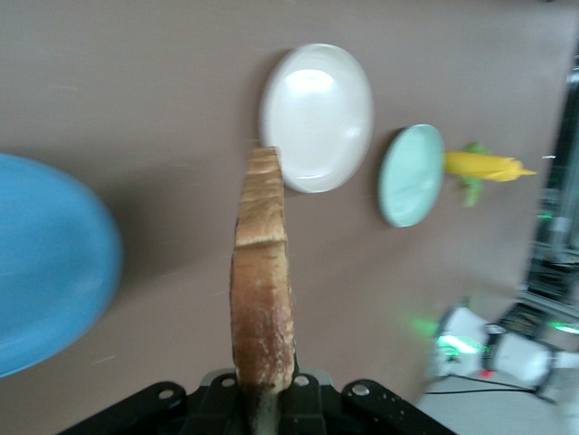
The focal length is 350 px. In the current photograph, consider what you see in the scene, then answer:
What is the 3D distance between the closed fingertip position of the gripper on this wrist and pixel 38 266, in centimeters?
27.7

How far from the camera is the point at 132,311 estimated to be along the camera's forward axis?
1.320 ft

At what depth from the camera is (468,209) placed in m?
0.964

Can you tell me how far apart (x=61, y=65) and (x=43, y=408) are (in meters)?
0.342

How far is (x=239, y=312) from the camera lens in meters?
0.104

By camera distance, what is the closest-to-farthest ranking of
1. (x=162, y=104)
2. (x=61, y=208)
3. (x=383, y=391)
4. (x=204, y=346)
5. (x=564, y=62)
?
(x=383, y=391)
(x=61, y=208)
(x=162, y=104)
(x=204, y=346)
(x=564, y=62)

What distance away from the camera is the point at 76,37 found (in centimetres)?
30.7

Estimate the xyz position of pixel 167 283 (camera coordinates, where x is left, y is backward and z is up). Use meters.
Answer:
(0.151, -0.424, -0.075)

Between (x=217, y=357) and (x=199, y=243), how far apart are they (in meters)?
0.180

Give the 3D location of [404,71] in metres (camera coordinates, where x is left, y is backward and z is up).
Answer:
(-0.202, -0.627, 0.270)

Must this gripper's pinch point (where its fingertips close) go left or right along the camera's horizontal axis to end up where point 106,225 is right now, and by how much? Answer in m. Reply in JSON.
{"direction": "left", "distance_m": 0.174}

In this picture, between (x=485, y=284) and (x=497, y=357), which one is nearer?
(x=497, y=357)

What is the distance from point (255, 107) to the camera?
1.456 ft

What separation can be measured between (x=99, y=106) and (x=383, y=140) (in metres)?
0.463

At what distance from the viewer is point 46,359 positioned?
355mm

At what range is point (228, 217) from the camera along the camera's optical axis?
459mm

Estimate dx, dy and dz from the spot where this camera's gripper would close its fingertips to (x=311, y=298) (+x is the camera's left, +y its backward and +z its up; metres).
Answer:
(-0.044, -0.447, -0.072)

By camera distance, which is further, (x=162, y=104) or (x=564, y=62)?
(x=564, y=62)

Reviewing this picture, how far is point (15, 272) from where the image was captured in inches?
12.33

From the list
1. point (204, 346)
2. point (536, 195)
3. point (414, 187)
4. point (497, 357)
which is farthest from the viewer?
point (536, 195)

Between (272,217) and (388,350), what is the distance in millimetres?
824

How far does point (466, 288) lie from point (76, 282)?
109.8cm

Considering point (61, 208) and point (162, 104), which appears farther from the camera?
point (162, 104)

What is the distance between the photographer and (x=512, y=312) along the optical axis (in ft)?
5.065

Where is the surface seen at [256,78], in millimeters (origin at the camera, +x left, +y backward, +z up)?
(45, -434, 178)

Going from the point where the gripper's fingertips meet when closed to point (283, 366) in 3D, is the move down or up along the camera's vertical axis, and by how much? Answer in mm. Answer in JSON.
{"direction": "up", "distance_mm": 19}

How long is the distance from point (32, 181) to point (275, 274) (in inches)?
11.67
